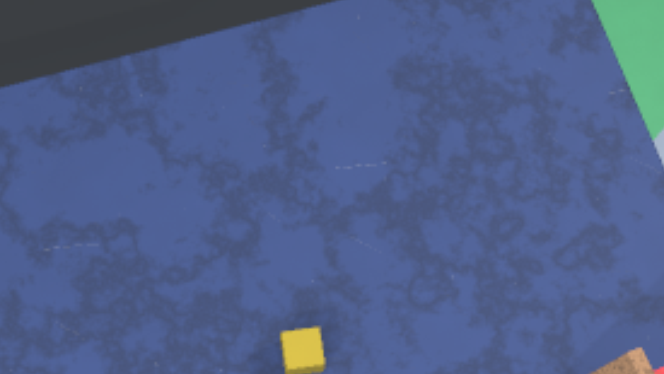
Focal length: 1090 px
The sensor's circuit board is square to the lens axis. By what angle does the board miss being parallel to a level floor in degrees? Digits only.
21
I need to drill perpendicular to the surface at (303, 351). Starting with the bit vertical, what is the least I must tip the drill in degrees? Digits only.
0
